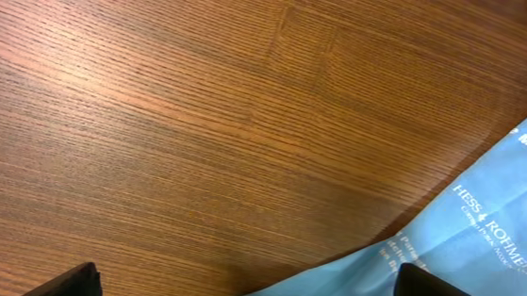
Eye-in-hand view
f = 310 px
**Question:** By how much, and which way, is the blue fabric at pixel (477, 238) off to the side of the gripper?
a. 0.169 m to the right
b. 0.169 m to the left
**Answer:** a

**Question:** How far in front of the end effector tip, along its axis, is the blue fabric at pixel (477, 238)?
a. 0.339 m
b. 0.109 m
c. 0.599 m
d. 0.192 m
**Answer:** b

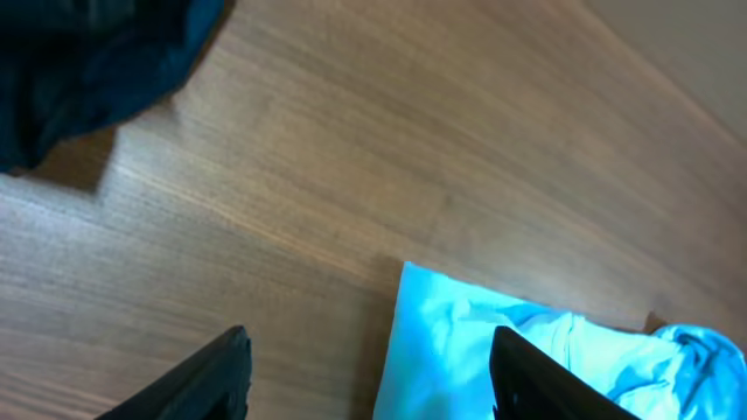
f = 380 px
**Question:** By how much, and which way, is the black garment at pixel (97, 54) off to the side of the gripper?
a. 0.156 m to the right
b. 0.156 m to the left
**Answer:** b

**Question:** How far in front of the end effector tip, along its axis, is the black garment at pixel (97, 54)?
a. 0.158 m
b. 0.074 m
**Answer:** a

